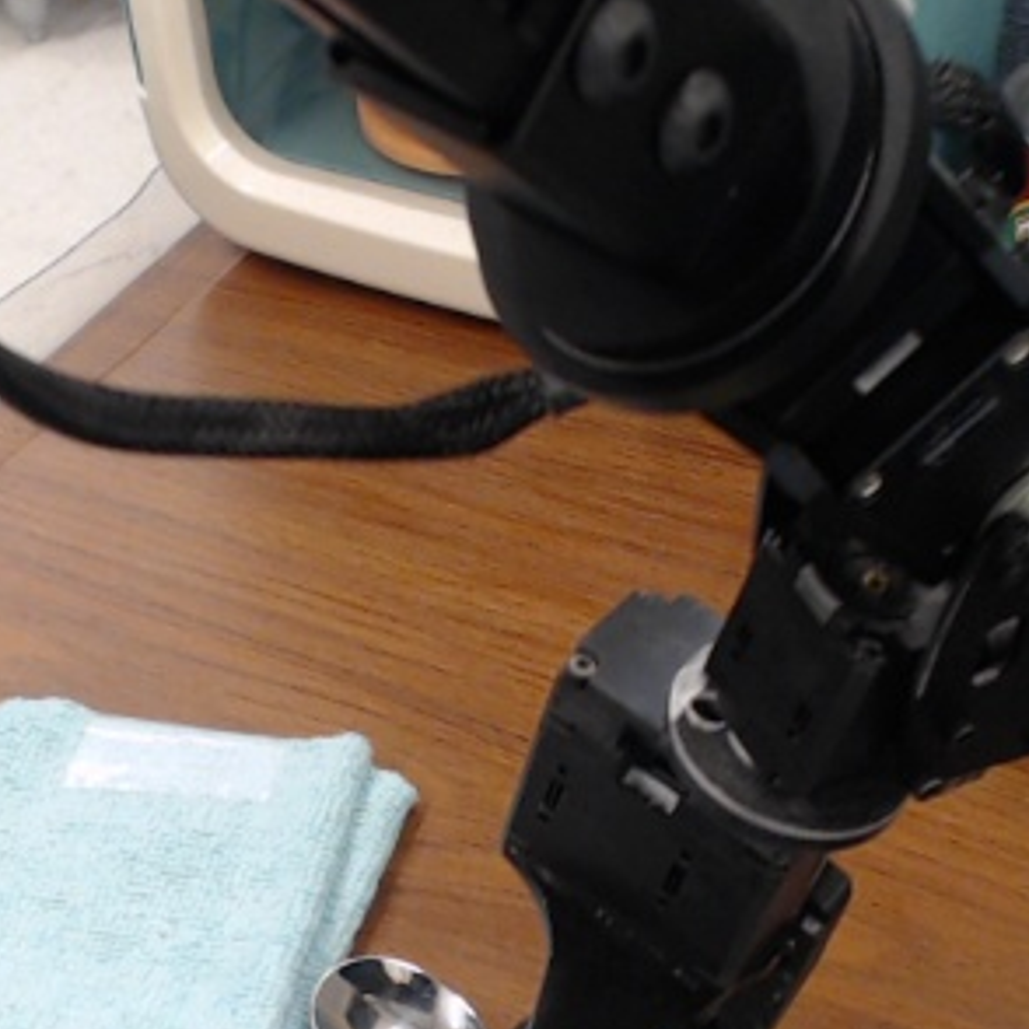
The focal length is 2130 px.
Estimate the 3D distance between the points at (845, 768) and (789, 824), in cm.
1.1
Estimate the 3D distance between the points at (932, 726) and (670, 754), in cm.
4.4
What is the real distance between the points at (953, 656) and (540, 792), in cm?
8.5
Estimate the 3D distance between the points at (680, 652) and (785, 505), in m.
0.03
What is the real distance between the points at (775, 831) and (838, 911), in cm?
7.9
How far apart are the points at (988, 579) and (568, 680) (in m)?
0.08
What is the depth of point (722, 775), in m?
0.31
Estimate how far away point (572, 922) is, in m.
0.35
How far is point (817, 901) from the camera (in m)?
0.39
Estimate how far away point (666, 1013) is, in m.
0.34
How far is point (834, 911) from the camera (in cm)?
38.5
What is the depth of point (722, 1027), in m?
0.41
